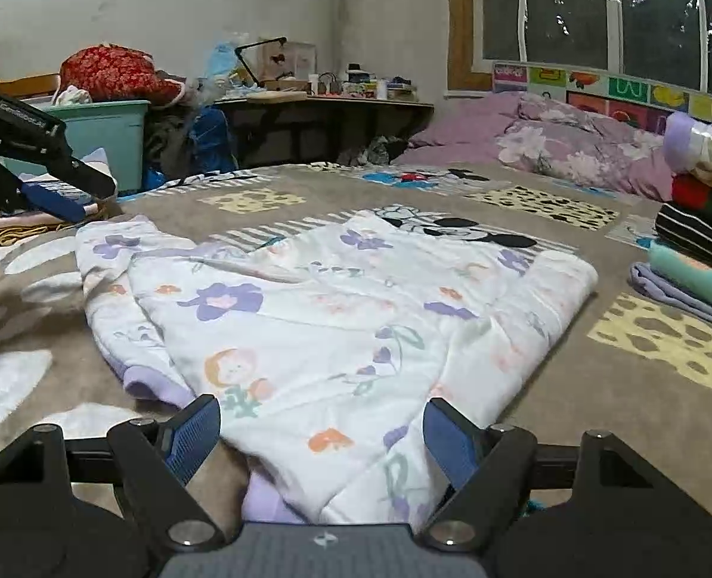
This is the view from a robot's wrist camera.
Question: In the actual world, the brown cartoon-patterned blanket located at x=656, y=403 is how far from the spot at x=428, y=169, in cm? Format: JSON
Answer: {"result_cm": 100.9}

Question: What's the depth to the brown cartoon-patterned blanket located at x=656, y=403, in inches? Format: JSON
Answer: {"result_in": 9.0}

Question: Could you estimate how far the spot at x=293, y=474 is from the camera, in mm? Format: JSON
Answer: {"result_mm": 142}

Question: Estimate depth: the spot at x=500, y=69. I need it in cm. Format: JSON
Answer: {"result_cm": 171.5}

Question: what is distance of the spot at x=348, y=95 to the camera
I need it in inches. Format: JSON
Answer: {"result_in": 73.2}

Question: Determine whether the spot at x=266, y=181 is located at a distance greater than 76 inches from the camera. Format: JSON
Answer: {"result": false}

